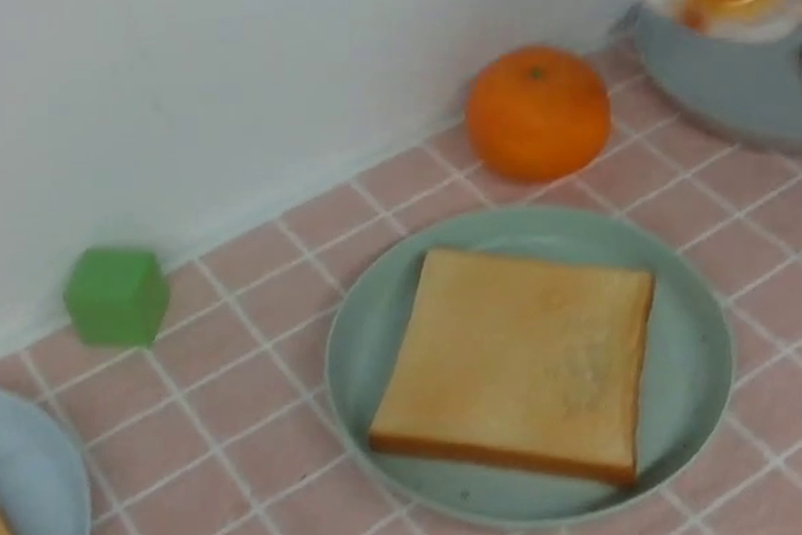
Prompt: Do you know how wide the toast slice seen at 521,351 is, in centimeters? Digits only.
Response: 10.8

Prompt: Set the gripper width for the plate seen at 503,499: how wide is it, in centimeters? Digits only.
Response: 19.0

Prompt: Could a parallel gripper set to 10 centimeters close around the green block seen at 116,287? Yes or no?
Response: yes

